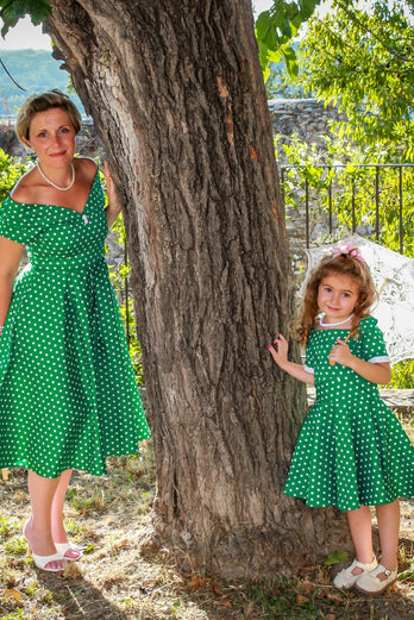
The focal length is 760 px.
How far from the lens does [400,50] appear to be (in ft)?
28.2

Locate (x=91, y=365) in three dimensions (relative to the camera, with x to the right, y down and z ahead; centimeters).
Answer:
(-45, 21, 291)

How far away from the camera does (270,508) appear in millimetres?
2771

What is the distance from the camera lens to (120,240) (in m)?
5.61

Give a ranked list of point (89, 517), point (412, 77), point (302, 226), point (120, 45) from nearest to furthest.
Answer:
point (120, 45) < point (89, 517) < point (412, 77) < point (302, 226)

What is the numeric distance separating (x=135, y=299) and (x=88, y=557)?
110 cm

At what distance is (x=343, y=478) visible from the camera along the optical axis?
8.57 ft

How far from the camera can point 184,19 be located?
249cm

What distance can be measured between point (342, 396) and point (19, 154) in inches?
347

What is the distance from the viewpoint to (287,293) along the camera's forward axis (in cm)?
279

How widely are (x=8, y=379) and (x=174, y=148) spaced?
1.12 meters

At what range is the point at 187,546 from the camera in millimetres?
2850

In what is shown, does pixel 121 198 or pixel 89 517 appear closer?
pixel 121 198

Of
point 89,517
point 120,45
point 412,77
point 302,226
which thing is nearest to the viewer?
point 120,45

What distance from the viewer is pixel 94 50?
8.50 ft

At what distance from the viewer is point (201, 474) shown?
9.13 ft

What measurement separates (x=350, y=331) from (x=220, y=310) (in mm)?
473

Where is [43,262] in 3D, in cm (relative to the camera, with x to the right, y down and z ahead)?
(-63, -18, 293)

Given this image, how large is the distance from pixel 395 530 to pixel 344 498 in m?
0.28

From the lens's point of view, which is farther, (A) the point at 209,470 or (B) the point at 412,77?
(B) the point at 412,77

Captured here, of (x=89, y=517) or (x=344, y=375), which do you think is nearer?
(x=344, y=375)

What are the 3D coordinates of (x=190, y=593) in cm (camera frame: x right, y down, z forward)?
(-6, 101, 270)

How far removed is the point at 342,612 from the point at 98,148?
827cm
